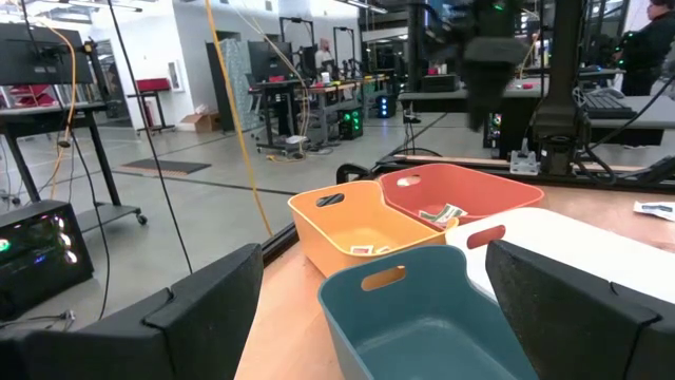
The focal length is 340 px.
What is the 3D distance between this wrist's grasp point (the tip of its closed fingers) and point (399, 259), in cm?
21.2

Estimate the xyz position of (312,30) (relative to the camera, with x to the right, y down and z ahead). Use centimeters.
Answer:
(-36.5, -215.2, 447.9)

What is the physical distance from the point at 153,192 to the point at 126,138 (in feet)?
7.674

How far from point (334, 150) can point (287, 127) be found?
2.614ft

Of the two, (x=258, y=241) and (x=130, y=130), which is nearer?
(x=258, y=241)

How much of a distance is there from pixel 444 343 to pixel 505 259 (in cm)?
25.9

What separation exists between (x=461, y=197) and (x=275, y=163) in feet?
9.510

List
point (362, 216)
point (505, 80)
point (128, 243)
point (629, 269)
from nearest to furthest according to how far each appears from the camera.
point (629, 269) < point (505, 80) < point (362, 216) < point (128, 243)

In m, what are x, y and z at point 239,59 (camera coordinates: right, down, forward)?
(-1.173, -1.562, 3.970)

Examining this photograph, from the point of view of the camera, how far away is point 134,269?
1796 mm

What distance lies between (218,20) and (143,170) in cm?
223.2

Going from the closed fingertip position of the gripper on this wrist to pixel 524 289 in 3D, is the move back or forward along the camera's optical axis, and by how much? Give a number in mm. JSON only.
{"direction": "back", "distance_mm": 23}

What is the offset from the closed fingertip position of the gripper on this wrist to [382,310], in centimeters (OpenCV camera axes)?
(3.0, 9.2, 21.4)

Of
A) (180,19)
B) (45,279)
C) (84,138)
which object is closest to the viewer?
(45,279)

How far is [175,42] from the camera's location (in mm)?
4547

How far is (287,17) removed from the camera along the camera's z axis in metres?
4.392

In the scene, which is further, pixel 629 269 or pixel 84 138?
pixel 84 138

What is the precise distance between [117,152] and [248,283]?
15.369 ft

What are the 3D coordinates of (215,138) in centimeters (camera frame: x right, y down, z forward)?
(-170.5, -74.8, 465.9)

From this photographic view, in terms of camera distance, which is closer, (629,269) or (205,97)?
(629,269)

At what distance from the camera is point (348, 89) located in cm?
431.6

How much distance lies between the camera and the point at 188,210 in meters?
2.444

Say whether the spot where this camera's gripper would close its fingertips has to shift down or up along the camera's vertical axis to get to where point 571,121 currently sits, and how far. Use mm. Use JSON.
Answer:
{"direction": "up", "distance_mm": 149}

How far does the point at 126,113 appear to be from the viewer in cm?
476.9

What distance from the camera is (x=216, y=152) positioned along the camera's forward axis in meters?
3.993

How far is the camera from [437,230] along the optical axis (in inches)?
16.76

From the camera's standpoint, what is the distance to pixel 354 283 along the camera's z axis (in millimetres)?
303
